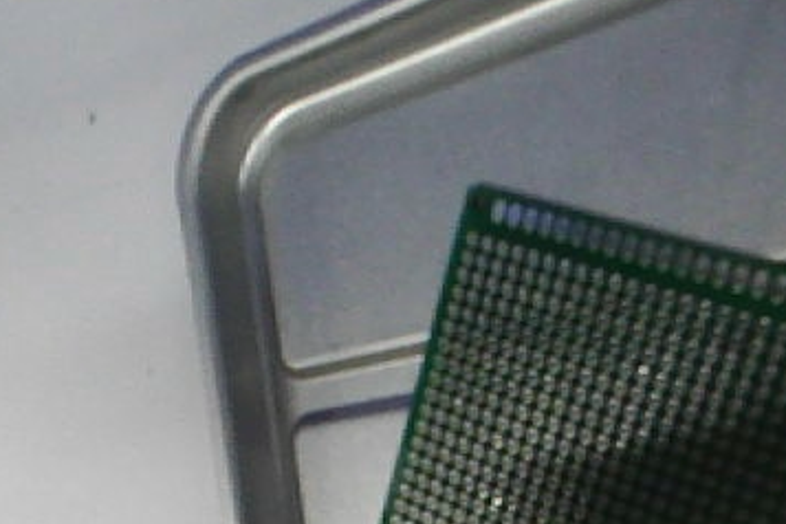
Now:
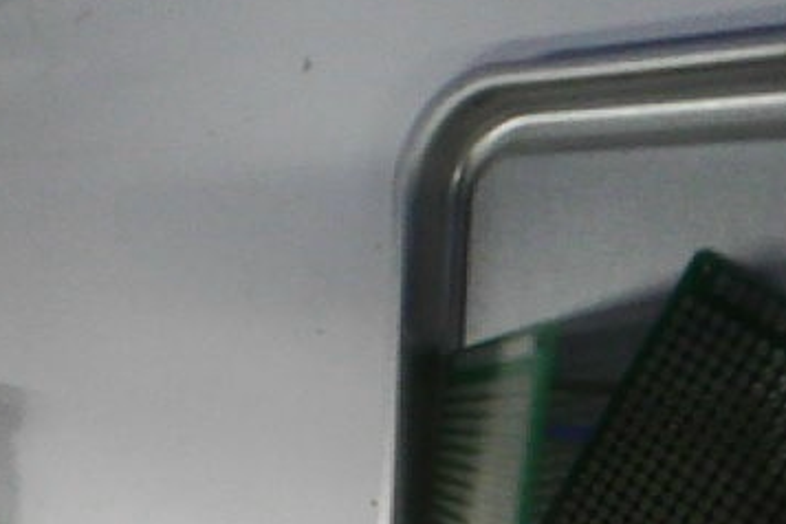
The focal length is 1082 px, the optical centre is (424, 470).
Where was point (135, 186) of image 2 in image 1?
out of view
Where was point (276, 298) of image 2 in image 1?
[104, 351]
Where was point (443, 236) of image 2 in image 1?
[239, 240]
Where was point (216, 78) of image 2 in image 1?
[13, 154]
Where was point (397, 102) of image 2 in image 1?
[177, 128]
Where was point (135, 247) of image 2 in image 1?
out of view
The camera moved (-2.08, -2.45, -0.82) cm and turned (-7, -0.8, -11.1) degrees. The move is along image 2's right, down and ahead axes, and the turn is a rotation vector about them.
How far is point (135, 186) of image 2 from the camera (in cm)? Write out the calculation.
In image 1: out of view, so can't triangulate
Depth by eye ≈ 22.6 cm
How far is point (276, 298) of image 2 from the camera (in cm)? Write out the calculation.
In image 1: (104, 351)
Lens distortion: small
With the camera's turn undone = (104, 351) rotated by (7, 0.8, 11.1) degrees = (155, 156)
Disparity in y = 156 − 298 = -142 px
Pixels from centre = 156 − 470 = -314 px
Depth = (focal length × move down − pixels from centre × move ahead) / disparity = (1082 × (-2.45) − (-314) × (-0.82)) / (-142) = (-2650.9 − 257.48) / (-142) = -2908.38 / (-142) = 20.5 cm
